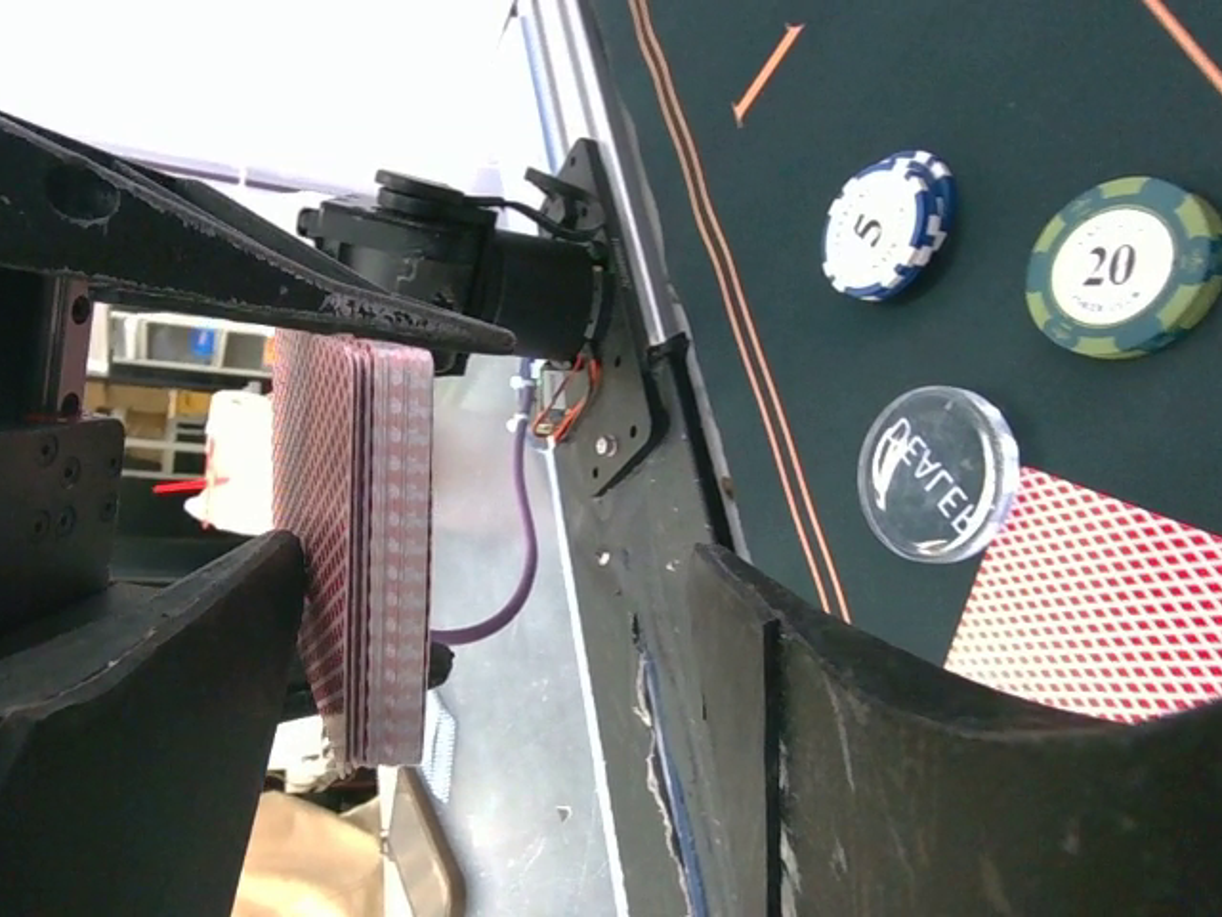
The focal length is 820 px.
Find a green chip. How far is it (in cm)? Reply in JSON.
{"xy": [1127, 258], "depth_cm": 18.2}
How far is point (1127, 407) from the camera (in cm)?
18.7
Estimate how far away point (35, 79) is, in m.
0.619
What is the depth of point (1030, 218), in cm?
21.3
